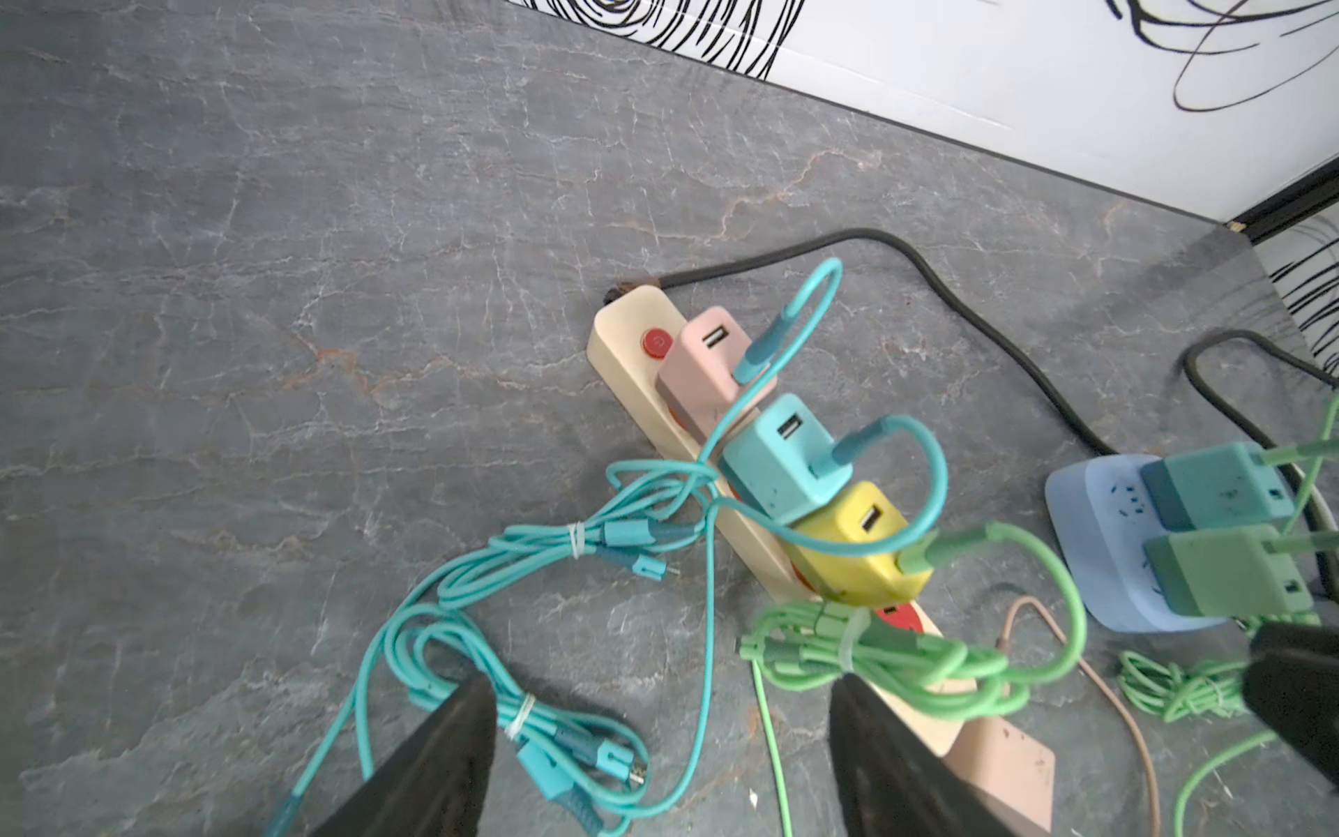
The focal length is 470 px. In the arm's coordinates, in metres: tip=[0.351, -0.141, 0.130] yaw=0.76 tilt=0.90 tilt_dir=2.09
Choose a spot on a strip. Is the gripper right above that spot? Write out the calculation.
Strip: at (635, 333)
Where the gripper would land: (584, 660)
Error right in the image ~ 0.013 m
Error up in the image ~ 0.143 m
Image right, in the arm's axes = (cos(yaw), sin(yaw)) = (cos(0.76), sin(0.76)) = (0.725, 0.689)
Image up, in the arm's axes = (-sin(yaw), cos(yaw)) = (-0.689, 0.725)
Move = error right * image right + error up * image up = 0.013 * (0.725, 0.689) + 0.143 * (-0.689, 0.725) = (-0.089, 0.113) m
New position = tip + move = (0.351, -0.141) + (-0.089, 0.113) = (0.262, -0.028) m
Distance to move = sqrt((-0.089)**2 + 0.113**2) = 0.144 m
Lined up (within 0.02 m)? 0.144 >= 0.02, so no
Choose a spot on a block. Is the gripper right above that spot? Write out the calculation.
Block: at (1216, 481)
Where the gripper would land: (584, 660)
Error right in the image ~ 0.343 m
Error up in the image ~ 0.082 m
Image right, in the arm's axes = (cos(yaw), sin(yaw)) = (cos(0.76), sin(0.76)) = (0.725, 0.689)
Image up, in the arm's axes = (-sin(yaw), cos(yaw)) = (-0.689, 0.725)
Move = error right * image right + error up * image up = 0.343 * (0.725, 0.689) + 0.082 * (-0.689, 0.725) = (0.192, 0.296) m
New position = tip + move = (0.351, -0.141) + (0.192, 0.296) = (0.543, 0.155) m
Distance to move = sqrt(0.192**2 + 0.296**2) = 0.353 m
Lined up (within 0.02 m)? 0.353 >= 0.02, so no
